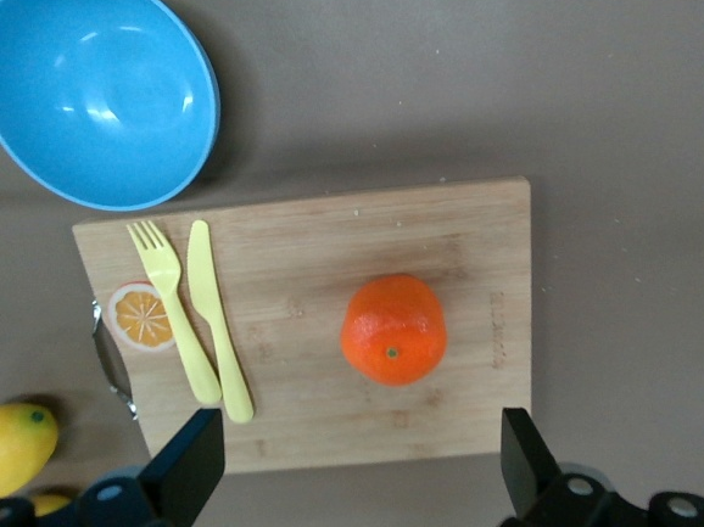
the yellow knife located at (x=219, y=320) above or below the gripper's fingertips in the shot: above
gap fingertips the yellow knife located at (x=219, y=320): 227 millimetres
